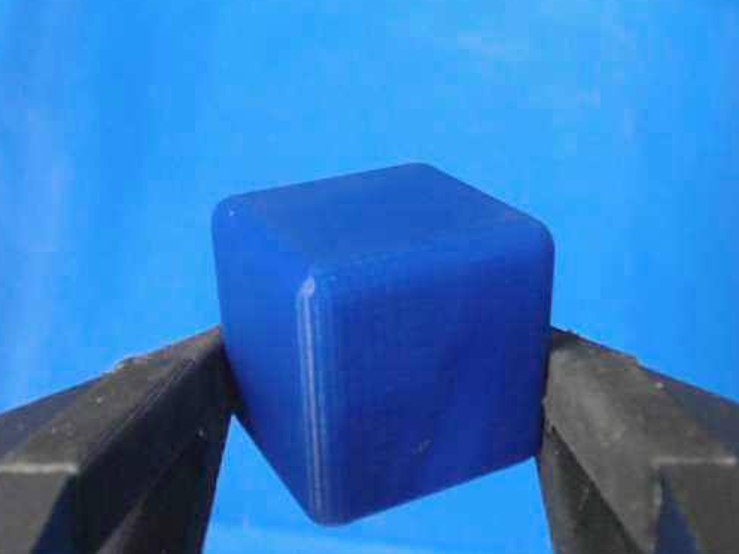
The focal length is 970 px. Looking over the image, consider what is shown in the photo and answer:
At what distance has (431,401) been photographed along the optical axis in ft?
0.426

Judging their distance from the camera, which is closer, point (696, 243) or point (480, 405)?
point (480, 405)

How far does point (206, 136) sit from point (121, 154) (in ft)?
0.111

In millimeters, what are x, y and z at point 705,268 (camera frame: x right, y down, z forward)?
(137, -3, 395)

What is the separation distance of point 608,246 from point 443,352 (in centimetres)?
28.0

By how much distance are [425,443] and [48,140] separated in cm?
29.2

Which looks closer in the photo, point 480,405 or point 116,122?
point 480,405

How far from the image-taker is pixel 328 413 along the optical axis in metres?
0.123

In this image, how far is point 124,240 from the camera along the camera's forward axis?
369 mm

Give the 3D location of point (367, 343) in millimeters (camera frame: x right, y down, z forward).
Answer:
(0, 8, 121)

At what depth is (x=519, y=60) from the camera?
0.421 m

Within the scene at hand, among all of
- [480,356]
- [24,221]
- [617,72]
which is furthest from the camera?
[617,72]

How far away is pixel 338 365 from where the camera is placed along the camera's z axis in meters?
0.121

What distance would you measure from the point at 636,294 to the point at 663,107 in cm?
9.0

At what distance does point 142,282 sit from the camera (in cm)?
36.4

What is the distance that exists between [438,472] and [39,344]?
25.1 cm

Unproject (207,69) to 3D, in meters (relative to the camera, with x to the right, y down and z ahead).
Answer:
(-0.066, -0.085, 0.402)

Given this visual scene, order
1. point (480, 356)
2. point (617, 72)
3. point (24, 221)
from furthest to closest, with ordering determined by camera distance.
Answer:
point (617, 72) > point (24, 221) > point (480, 356)

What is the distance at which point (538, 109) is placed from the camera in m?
0.413

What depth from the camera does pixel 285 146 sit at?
0.392m

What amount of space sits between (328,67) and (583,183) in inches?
4.59

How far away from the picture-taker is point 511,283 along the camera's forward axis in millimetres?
129
